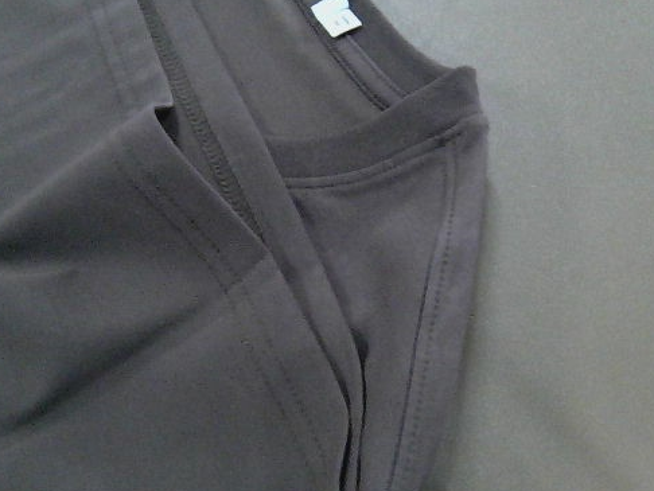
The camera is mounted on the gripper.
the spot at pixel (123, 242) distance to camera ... 22.0 cm.
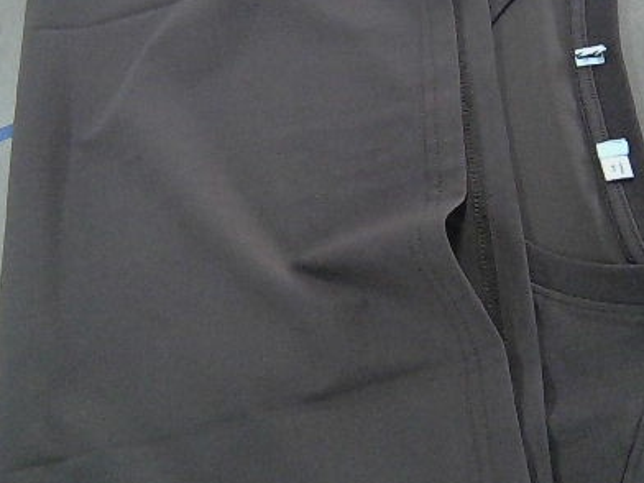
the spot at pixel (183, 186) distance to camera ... 43.7 cm.
